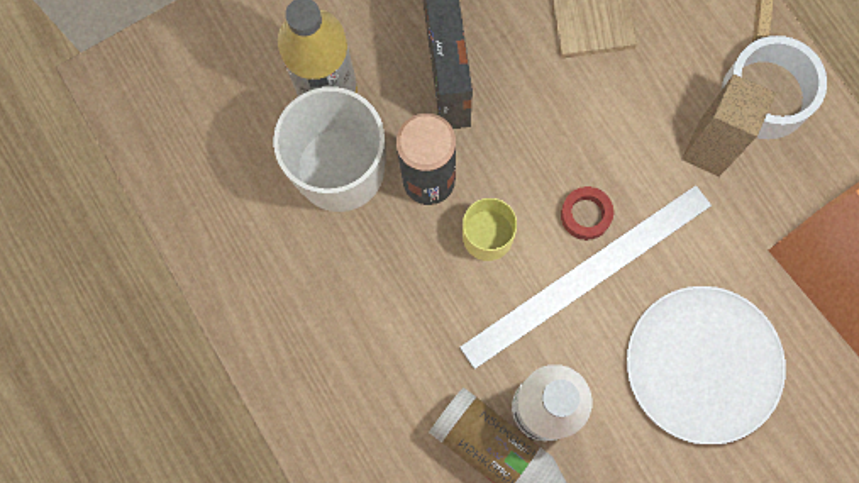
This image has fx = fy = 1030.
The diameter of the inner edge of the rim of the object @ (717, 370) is 5.8 inches.
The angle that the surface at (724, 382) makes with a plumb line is 90°.
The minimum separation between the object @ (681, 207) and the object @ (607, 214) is 0.5 inches.
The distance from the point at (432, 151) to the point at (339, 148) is 6.7 inches.
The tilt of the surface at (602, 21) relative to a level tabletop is 0°.
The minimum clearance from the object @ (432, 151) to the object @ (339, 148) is 0.5 inches.
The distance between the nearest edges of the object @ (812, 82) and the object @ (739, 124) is 0.4 inches.
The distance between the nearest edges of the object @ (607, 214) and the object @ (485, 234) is 2.0 inches.
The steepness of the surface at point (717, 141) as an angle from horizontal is 90°.
